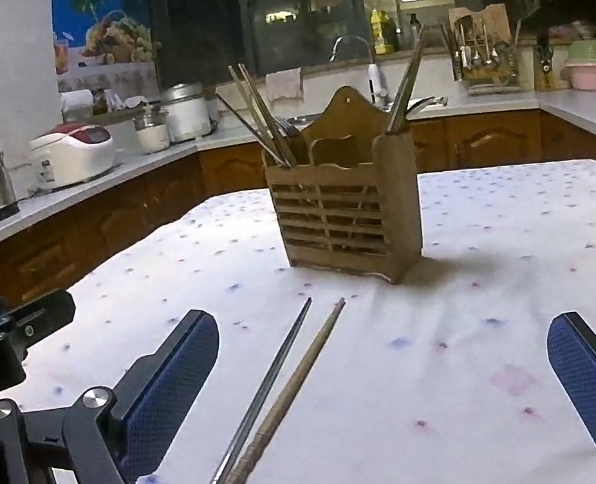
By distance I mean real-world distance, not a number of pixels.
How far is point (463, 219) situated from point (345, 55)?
172.6 cm

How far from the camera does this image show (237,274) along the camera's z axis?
1.498ft

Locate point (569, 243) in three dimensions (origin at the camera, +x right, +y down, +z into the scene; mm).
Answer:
(267, 8, 329)

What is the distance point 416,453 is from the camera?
18.5 cm

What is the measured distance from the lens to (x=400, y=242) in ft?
1.19

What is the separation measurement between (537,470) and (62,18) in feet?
7.68

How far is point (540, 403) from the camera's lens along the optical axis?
0.18 m

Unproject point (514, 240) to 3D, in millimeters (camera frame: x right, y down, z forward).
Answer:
(224, 2, 371)

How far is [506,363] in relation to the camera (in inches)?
8.80

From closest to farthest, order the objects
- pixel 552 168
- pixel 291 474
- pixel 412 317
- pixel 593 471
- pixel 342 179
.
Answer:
pixel 593 471 < pixel 291 474 < pixel 412 317 < pixel 342 179 < pixel 552 168

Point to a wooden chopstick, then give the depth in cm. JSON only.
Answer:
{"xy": [276, 412], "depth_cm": 24.3}

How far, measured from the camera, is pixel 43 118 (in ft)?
4.79

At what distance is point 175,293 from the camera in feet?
1.46

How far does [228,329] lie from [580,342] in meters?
0.31

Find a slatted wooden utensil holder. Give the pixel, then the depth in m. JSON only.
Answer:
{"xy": [349, 217], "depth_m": 0.369}

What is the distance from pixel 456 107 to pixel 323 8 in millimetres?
1136

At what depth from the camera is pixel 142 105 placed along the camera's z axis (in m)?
2.00

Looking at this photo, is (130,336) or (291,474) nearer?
(291,474)

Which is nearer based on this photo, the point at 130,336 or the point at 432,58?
the point at 130,336
